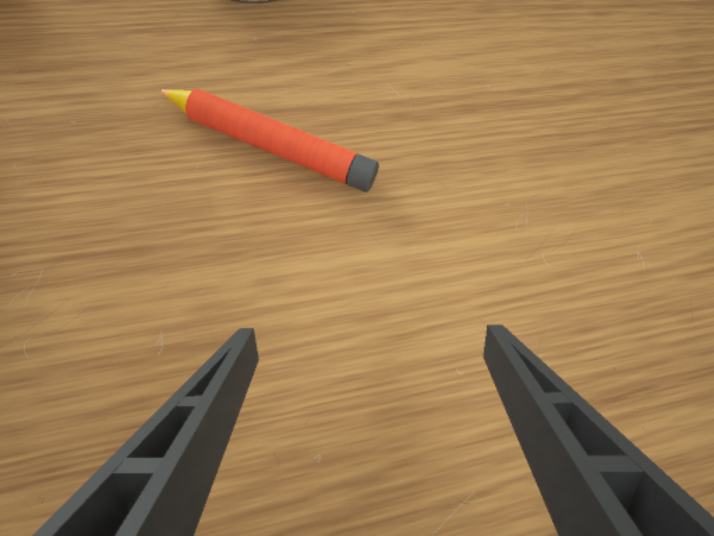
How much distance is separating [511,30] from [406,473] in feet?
0.908

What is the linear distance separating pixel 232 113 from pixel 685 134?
26.7 cm

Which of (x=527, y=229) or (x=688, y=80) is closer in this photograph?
(x=527, y=229)

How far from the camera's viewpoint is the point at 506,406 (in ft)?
0.275

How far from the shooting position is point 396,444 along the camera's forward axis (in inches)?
5.83

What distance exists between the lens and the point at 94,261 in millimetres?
166

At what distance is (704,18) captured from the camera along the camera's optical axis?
0.274 m

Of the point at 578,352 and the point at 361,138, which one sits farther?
the point at 361,138

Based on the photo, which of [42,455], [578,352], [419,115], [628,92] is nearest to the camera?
[42,455]

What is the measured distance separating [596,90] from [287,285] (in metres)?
0.230

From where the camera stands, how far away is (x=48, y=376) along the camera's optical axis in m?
0.147

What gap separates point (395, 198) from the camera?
192 millimetres

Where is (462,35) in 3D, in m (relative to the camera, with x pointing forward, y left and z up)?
(0.244, -0.069, 0.153)

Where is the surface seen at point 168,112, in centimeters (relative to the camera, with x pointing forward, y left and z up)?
(20.0, 10.2, 8.4)

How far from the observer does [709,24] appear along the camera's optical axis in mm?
272

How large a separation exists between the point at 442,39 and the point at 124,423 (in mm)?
272

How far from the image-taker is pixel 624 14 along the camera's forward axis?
0.878 ft
